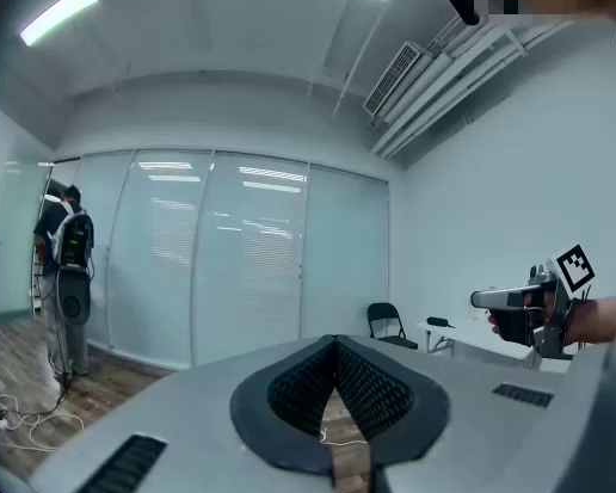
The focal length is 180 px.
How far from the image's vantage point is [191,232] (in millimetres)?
1785

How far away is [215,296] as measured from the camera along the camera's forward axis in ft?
5.744

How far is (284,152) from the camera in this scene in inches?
81.82

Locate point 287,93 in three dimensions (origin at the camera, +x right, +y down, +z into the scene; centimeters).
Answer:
(-36.5, -220.4, 217.7)

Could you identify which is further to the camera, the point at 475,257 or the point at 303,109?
the point at 303,109

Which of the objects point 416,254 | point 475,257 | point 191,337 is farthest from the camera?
point 416,254

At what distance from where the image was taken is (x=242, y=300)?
179.4 centimetres

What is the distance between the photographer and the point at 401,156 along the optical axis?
241.2 cm

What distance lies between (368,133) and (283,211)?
71.06 inches

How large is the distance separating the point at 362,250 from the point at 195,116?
9.102 feet

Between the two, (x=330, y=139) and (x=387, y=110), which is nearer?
(x=387, y=110)

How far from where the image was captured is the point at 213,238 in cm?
182.1

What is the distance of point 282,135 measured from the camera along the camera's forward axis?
2097mm

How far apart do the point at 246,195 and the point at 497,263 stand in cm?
251.2

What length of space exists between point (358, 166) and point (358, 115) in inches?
38.79

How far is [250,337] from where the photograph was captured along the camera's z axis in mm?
1753

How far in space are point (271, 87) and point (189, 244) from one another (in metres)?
2.390

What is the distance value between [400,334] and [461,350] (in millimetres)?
786

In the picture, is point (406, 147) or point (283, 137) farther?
point (406, 147)

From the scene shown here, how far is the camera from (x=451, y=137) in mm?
1504

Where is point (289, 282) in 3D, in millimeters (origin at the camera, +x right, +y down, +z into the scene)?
(-199, 379, 1900)

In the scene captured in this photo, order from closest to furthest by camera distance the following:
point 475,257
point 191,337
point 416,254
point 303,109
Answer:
1. point 475,257
2. point 191,337
3. point 416,254
4. point 303,109

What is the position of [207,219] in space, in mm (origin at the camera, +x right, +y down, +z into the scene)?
(-1080, -290, 1831)
